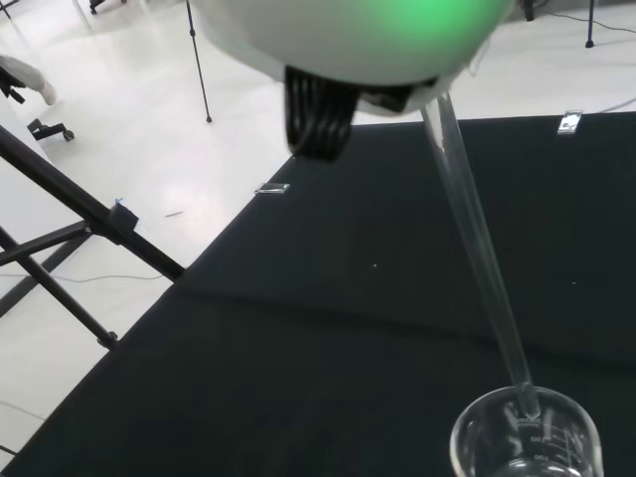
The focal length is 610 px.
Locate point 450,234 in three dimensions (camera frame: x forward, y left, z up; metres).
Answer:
(0.587, -0.126, 0.005)

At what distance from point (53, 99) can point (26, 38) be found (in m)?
2.525

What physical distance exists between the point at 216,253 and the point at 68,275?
72.01 inches

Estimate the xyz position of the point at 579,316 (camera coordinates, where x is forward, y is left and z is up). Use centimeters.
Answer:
(46.2, -19.5, -5.8)

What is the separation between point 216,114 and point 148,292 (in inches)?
55.45

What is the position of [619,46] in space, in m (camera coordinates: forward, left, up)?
(2.464, -1.201, 0.780)

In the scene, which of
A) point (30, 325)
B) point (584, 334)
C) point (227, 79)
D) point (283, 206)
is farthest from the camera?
point (227, 79)

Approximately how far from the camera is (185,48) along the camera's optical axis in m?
4.317

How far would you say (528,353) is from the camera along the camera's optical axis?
450 mm

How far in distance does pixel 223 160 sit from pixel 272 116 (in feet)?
1.234

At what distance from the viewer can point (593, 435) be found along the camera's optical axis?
0.281 m

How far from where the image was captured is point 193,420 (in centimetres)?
49.9

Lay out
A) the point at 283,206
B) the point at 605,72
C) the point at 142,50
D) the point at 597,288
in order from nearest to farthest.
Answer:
the point at 597,288 → the point at 283,206 → the point at 605,72 → the point at 142,50

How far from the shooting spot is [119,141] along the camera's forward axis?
3.303m

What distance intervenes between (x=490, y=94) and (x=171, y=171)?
1.442m

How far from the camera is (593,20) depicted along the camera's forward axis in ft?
8.987

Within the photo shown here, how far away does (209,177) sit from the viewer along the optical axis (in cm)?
263.8

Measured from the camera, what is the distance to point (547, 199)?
58.5 cm

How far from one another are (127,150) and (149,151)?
176 mm

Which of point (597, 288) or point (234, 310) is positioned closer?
point (597, 288)

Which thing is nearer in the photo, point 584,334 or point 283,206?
point 584,334

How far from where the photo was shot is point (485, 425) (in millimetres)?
318

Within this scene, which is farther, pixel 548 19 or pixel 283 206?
pixel 548 19
